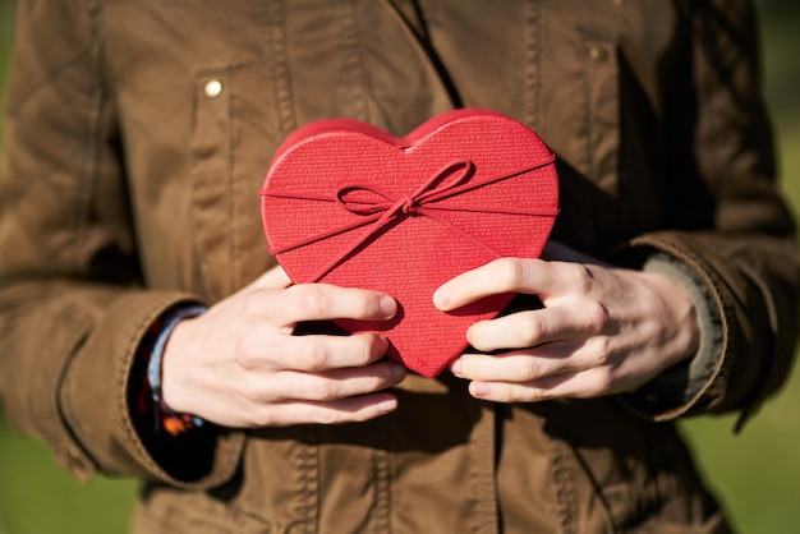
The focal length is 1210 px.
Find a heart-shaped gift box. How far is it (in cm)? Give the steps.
Position in the image: (409, 216)
Edge pixels: (263, 226), (557, 208)
Apparent size = sqrt((557 - 263)^2 + (226 - 208)^2) = 295 px
True size: about 17.0 cm
Depth = focal length * true size / apparent size = 1210 * 17.0 / 295 = 69.7 cm
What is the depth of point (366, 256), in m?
0.703
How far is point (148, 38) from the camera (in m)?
0.770
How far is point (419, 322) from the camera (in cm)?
71.1
